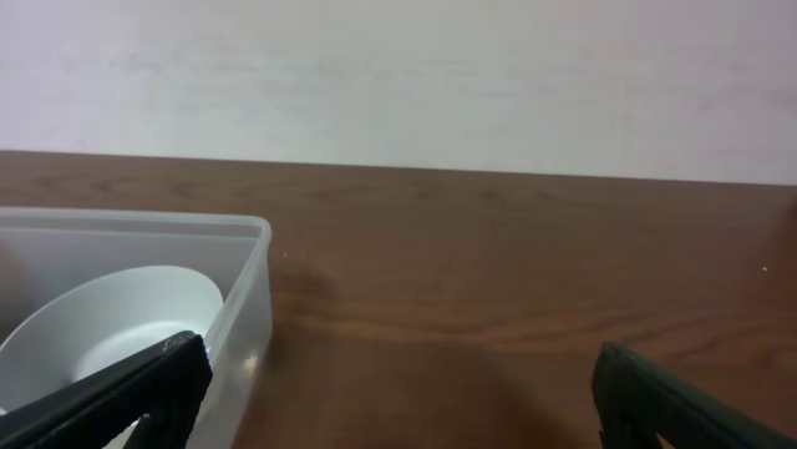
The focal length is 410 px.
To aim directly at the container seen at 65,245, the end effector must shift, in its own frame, down.
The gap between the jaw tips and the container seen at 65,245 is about 32.1 centimetres.
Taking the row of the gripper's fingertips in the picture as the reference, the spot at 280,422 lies below it.
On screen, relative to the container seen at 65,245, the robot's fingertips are lower.
